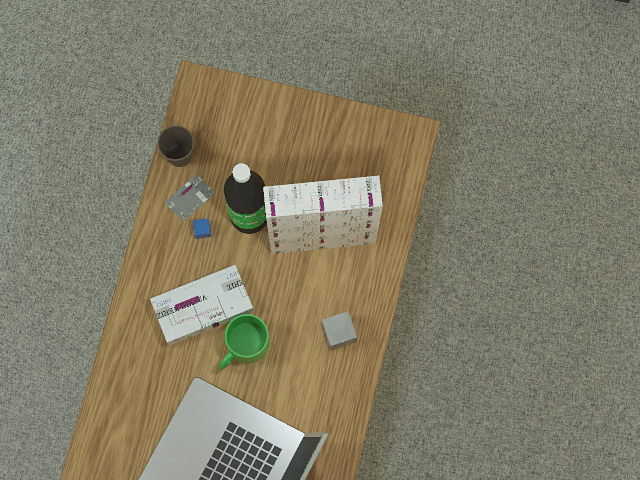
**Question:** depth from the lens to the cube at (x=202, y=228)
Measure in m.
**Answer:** 2.60

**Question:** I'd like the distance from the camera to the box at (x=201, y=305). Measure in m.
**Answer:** 2.56

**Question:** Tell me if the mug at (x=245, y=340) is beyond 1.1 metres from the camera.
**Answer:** yep

